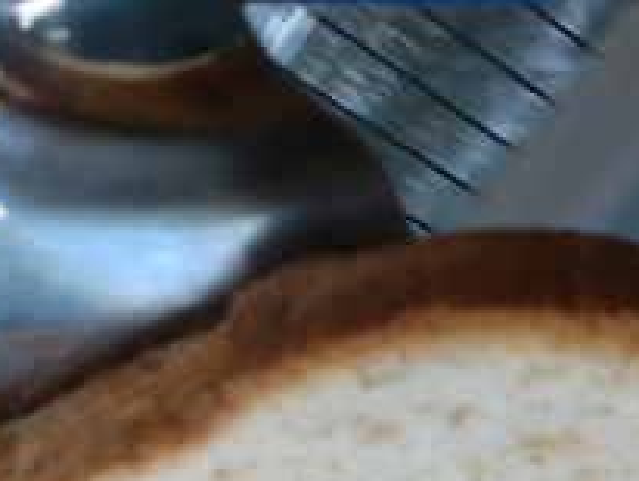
1. What's the range from the camera to the spot at pixel x=572, y=175 in metres?
0.164 m
2. Please give distance of the spot at pixel x=572, y=100 from the spot at pixel x=572, y=175. Answer in metres.
0.013 m
3. Tell me if the spot at pixel x=572, y=100 is nearer to the camera than 0.21 m.
Yes
4. Quick one: depth of the spot at pixel x=566, y=203 in metres?
0.165 m
